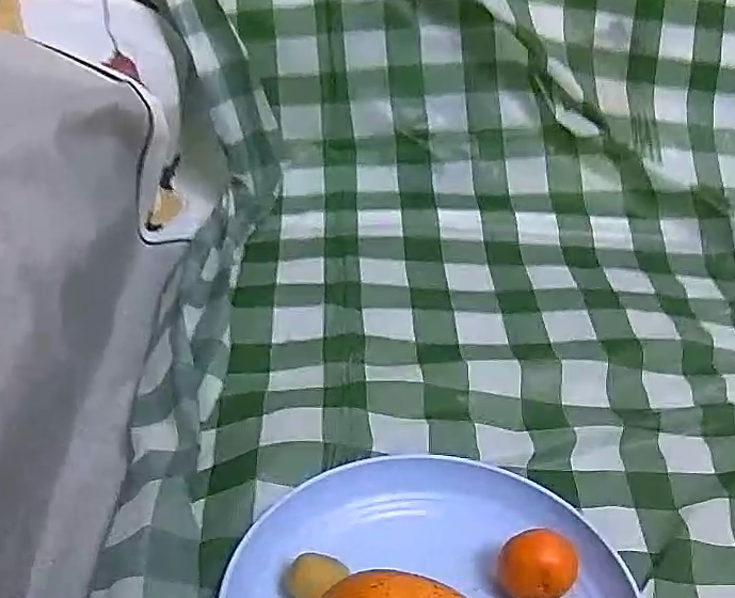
Camera-to-spot at [11, 392] range (metres)? Number only.
0.325
From this vantage point, how far off is the spot at [113, 587] (metres)? Number only.
0.316
how far is it the spot at [163, 303] to the spot at [113, 587]
(in metres) Number only.
0.223
Give me the depth of the spot at [392, 162]. (in metres) Number only.
0.652
Find the distance between the spot at [163, 303] and the camera. (in metres) Number only.
0.503
depth from camera for the spot at [594, 32]
(in metres) Number only.
0.631
Find the distance between the spot at [594, 32] and the spot at [537, 144]. (in metres) Number only.
0.113
Could you figure out which of the spot at [537, 144] and the spot at [65, 273] is farther away?
spot at [537, 144]
